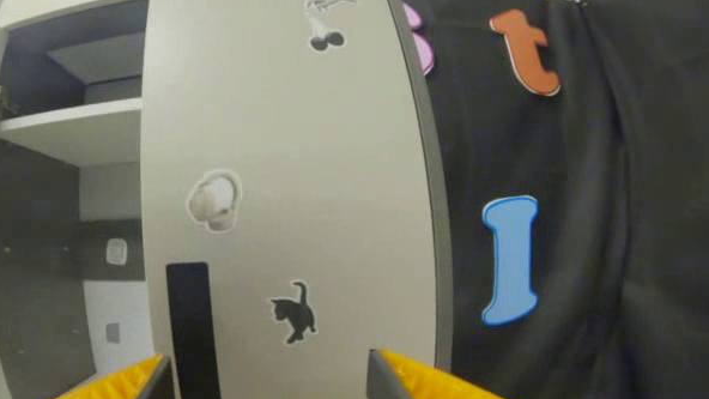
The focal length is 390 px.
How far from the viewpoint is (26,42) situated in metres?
0.335

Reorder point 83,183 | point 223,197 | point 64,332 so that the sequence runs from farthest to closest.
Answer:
1. point 83,183
2. point 64,332
3. point 223,197

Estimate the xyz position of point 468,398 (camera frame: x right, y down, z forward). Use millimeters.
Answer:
(41, 72, 108)

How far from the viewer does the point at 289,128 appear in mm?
304

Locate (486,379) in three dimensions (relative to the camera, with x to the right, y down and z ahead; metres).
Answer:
(0.351, 0.488, 0.820)

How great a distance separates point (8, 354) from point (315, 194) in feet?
1.405

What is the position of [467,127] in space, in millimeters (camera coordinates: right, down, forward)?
(256, -175, 815)

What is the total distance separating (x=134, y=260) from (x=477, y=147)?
28.64 inches

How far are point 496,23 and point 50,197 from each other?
1063 mm

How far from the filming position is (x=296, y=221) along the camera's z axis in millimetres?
299

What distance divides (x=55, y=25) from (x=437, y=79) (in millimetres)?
735

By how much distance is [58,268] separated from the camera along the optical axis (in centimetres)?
43.5

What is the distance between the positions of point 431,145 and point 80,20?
44.4cm

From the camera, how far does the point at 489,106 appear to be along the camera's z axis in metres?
0.828

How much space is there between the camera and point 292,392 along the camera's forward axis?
279 millimetres

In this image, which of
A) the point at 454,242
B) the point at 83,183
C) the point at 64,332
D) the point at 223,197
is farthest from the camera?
the point at 454,242

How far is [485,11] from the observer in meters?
0.869

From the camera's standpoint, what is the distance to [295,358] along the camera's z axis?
0.934ft

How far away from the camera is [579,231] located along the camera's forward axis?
84.7cm

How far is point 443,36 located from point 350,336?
31.32 inches

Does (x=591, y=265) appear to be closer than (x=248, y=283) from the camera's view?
No

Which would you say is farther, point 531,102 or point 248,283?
point 531,102

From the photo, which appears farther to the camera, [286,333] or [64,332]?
[64,332]
